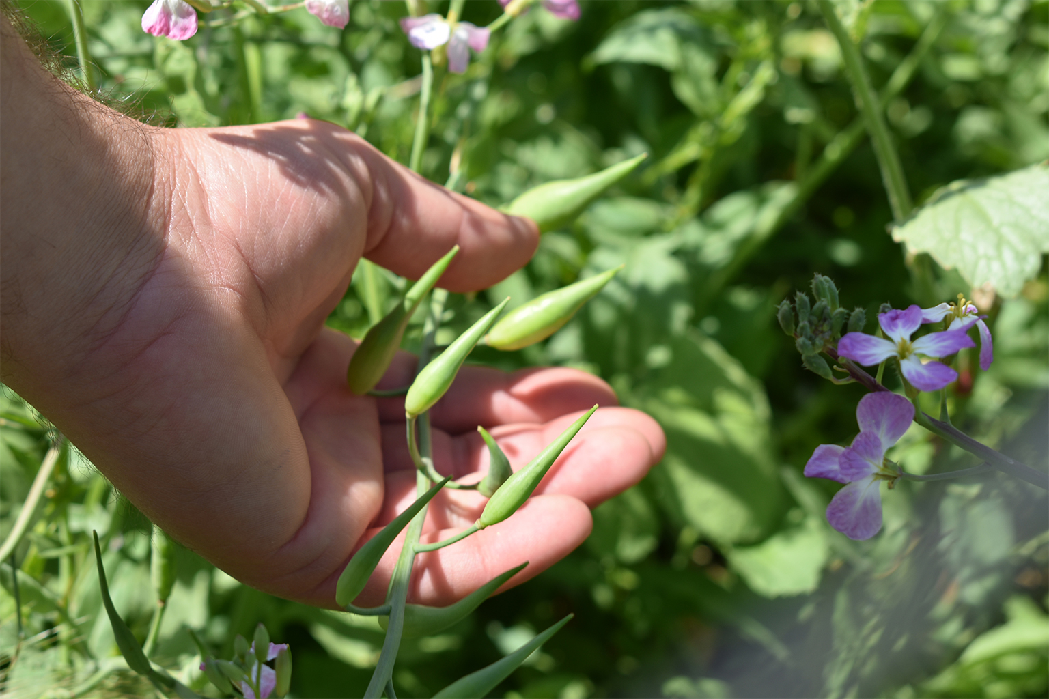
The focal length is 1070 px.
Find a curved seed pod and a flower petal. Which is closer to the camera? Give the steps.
Curved seed pod: pixel (449, 613), depth ~ 23.0 cm
Flower petal: pixel (865, 348), depth ~ 20.6 cm
Comparison: 20.6 < 23.0
Answer: flower petal
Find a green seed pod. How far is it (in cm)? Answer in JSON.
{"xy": [390, 332], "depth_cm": 27.7}
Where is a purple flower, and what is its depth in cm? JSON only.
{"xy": [862, 463], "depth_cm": 21.0}
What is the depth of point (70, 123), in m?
0.252
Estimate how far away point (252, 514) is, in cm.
25.0
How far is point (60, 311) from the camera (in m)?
0.243
